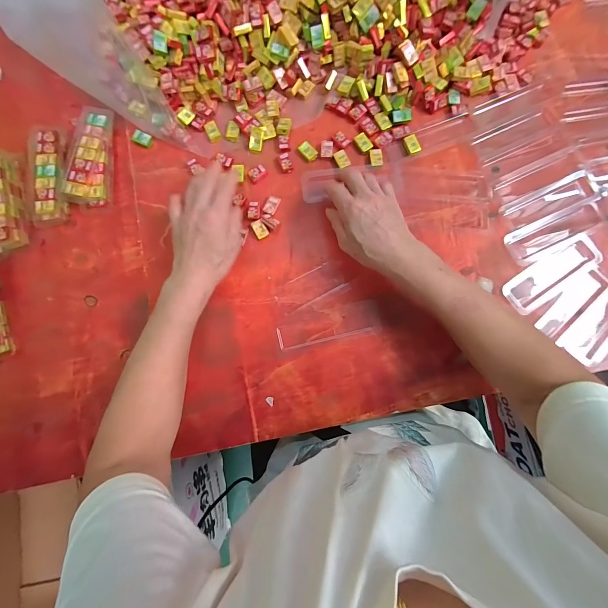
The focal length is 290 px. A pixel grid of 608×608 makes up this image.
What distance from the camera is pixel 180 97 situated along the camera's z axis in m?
0.417

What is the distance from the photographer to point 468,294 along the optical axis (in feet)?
0.982

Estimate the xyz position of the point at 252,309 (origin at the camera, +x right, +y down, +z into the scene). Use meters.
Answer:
(-0.069, 0.008, 0.385)

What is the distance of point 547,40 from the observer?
43.0 centimetres

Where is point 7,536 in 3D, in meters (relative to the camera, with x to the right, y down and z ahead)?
(-0.681, 0.534, 0.665)

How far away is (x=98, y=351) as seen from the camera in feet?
1.255

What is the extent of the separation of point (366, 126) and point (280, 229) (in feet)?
0.637

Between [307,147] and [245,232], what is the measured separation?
149 mm

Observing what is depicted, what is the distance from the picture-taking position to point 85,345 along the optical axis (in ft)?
1.262

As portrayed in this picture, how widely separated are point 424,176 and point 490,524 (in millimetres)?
396

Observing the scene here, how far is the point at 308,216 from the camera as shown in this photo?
40.1cm

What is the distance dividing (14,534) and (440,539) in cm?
98.5

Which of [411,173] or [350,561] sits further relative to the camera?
[411,173]

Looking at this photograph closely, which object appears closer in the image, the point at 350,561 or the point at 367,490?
the point at 350,561

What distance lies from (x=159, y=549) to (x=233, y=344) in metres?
0.207

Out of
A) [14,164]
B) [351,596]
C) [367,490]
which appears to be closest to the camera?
[351,596]

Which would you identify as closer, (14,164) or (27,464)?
(27,464)

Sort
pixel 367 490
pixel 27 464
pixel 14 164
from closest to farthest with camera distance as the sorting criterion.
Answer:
pixel 367 490, pixel 27 464, pixel 14 164

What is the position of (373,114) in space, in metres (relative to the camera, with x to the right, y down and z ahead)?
(0.100, -0.272, 0.417)

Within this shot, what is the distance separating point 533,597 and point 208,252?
356mm

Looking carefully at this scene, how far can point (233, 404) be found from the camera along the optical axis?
37.0 centimetres

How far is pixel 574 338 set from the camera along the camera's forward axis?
0.374 meters

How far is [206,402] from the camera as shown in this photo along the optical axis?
37.0 cm
